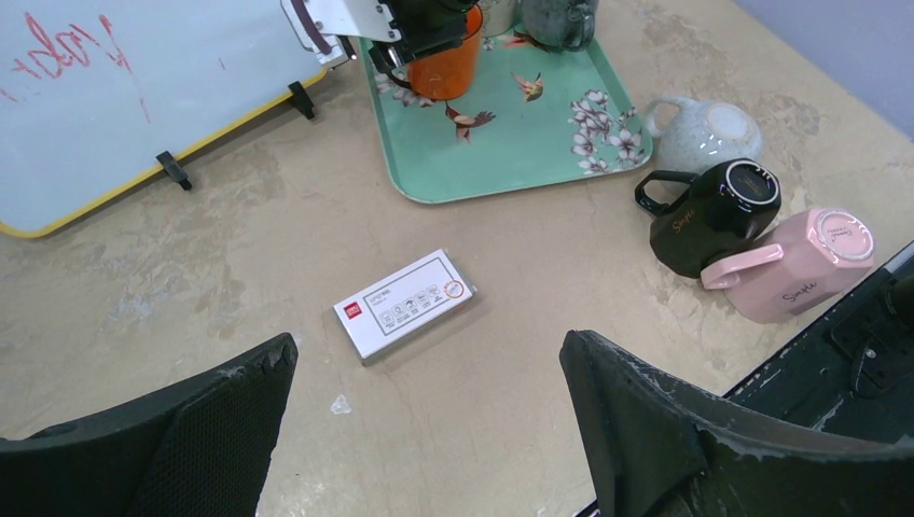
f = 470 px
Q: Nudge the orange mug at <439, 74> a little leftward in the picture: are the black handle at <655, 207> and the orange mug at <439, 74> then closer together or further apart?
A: Further apart
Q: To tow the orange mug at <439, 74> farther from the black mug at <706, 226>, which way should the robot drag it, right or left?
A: Left
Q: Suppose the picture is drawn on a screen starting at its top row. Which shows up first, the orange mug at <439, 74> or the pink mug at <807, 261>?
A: The orange mug
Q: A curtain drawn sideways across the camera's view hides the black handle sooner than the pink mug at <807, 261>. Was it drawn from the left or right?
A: Left
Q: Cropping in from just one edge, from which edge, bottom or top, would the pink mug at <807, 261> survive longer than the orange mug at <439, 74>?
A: Top
